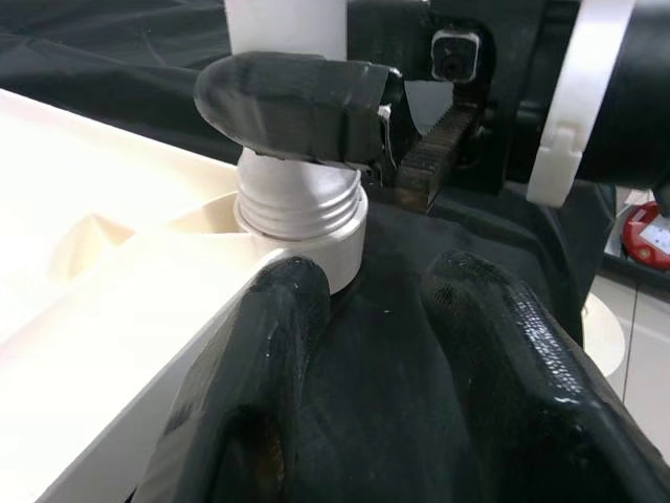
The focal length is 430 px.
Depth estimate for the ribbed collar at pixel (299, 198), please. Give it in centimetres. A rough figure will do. 14 cm
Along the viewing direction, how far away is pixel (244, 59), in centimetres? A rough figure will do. 11 cm
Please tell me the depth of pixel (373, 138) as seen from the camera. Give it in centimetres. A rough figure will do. 9 cm
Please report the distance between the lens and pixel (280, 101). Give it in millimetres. 97 mm
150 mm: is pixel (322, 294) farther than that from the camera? No
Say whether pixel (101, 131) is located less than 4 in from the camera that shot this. No
